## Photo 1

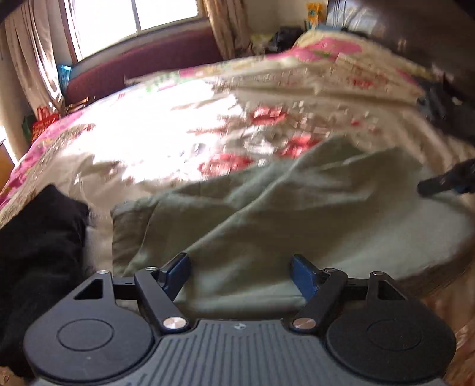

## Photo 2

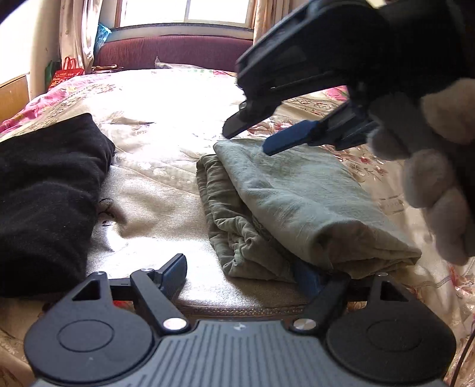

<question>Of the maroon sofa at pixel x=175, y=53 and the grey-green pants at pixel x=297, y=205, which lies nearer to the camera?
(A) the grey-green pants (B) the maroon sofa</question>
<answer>A</answer>
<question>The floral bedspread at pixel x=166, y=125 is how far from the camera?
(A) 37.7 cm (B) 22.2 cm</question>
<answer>A</answer>
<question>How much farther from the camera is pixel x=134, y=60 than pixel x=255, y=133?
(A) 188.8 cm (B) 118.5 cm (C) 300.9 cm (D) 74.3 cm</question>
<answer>B</answer>
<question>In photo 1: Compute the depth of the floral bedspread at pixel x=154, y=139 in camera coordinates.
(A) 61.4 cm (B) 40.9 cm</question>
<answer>B</answer>
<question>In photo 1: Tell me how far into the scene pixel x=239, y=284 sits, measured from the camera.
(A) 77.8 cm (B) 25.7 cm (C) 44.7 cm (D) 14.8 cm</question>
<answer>D</answer>
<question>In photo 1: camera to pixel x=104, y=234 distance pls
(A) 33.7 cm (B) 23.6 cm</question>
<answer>B</answer>
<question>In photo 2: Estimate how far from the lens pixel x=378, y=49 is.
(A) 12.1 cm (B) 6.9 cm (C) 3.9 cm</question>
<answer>B</answer>
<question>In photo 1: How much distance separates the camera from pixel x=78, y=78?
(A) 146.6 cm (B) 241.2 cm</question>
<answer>A</answer>
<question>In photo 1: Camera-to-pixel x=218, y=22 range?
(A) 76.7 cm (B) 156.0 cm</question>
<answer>B</answer>
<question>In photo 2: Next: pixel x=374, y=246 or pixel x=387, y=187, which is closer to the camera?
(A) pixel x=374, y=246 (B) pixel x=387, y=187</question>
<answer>A</answer>
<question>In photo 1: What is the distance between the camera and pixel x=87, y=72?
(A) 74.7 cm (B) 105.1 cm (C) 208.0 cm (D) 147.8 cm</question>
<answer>D</answer>
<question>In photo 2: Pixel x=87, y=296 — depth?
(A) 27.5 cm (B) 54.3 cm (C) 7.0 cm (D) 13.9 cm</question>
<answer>C</answer>
